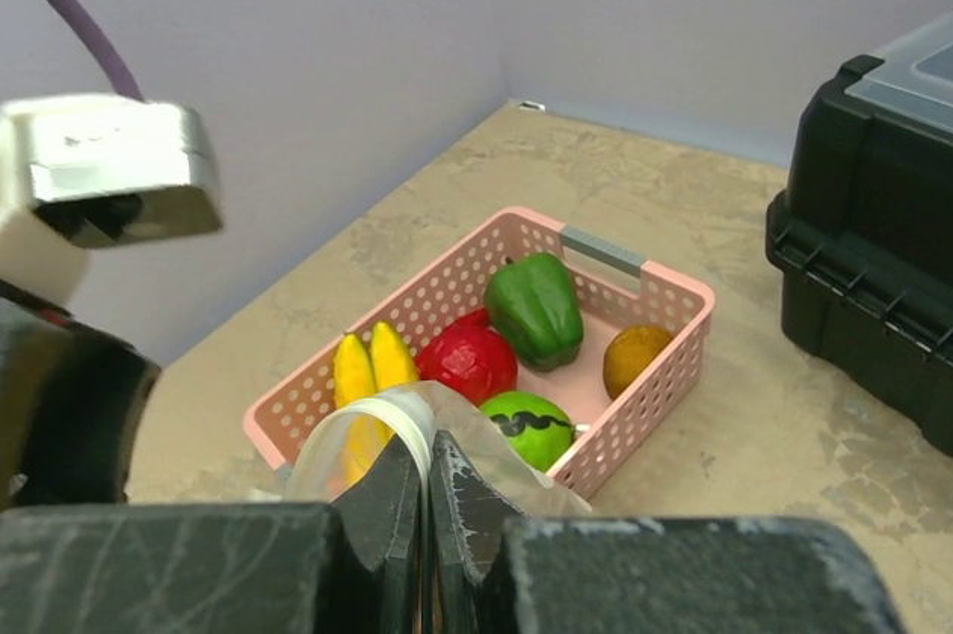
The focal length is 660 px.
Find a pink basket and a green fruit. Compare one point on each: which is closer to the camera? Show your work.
Pink basket: at (669, 302), depth ≈ 48.0 cm
Green fruit: at (536, 426), depth ≈ 41.8 cm
Depths: 41.8 < 48.0
Closer: green fruit
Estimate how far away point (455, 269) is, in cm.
56.7
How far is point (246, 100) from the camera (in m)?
0.665
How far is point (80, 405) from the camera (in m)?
0.196
